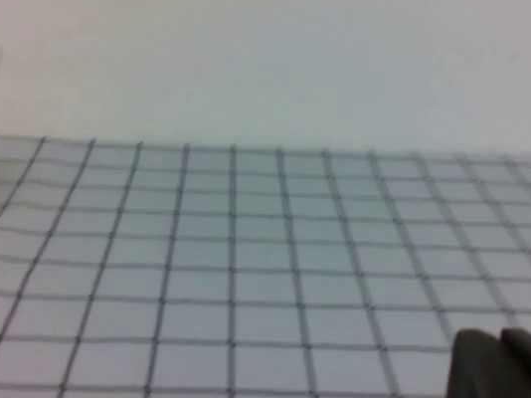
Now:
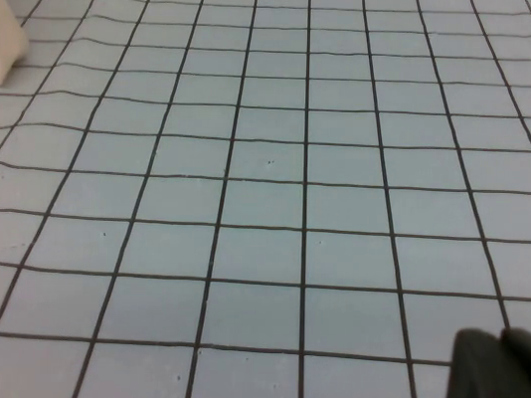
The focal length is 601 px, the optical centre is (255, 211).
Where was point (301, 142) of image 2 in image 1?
[226, 302]
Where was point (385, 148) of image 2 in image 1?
[302, 307]
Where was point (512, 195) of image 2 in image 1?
[415, 350]
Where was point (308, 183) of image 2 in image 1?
[233, 343]
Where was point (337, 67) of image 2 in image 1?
[258, 228]
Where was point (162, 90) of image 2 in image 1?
[95, 252]
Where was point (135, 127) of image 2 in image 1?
[68, 291]
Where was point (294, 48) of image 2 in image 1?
[219, 210]
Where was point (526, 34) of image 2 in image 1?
[423, 198]
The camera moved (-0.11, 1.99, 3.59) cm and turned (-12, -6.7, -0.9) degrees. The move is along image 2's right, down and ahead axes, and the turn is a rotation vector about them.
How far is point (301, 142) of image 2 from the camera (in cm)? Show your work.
Same point in image 1: (226, 302)
Lens distortion: small
Without the rotation = (226, 302) rotated by (12, 6.7, 0.9) degrees = (296, 175)
Disparity in y = 175 - 142 = 33 px
Pixels from centre = 175 - 211 = -36 px
Depth = (focal length * move down - pixels from centre * move ahead) / disparity = (601 * 1.99 - (-36) * 3.59) / 33 = (1195.99 - (-129.24)) / 33 = 1325.23 / 33 = 40.2 cm
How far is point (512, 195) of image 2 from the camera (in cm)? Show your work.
Same point in image 1: (415, 350)
Lens distortion: small
Without the rotation = (415, 350) rotated by (12, 6.7, 0.9) degrees = (487, 227)
Disparity in y = 227 - 195 = 32 px
Pixels from centre = 227 - 211 = 16 px
Depth = (focal length * move down - pixels from centre * move ahead) / disparity = (601 * 1.99 - 16 * 3.59) / 32 = (1195.99 - 57.44) / 32 = 1138.55 / 32 = 35.6 cm
